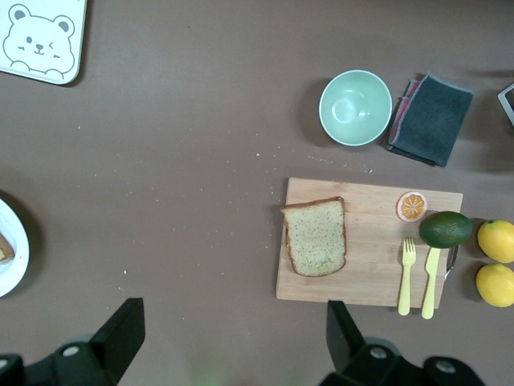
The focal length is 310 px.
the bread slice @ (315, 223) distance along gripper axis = 39.1 centimetres
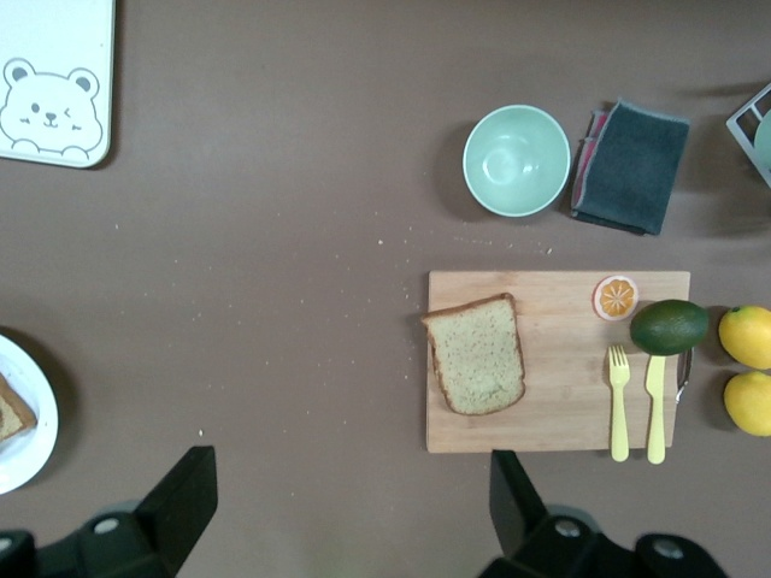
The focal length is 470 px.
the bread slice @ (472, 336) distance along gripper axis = 39.6 centimetres
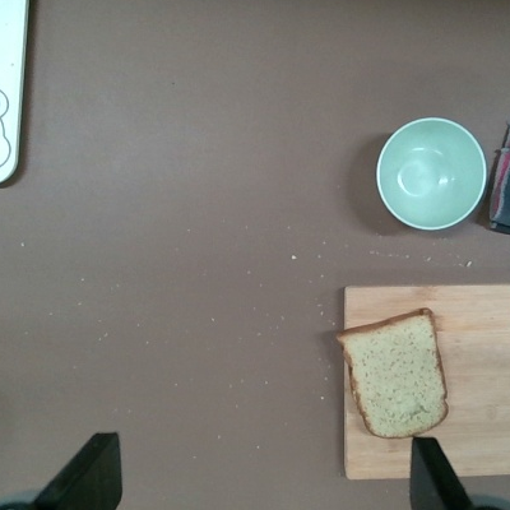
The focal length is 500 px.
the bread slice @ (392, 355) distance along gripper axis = 39.7 centimetres
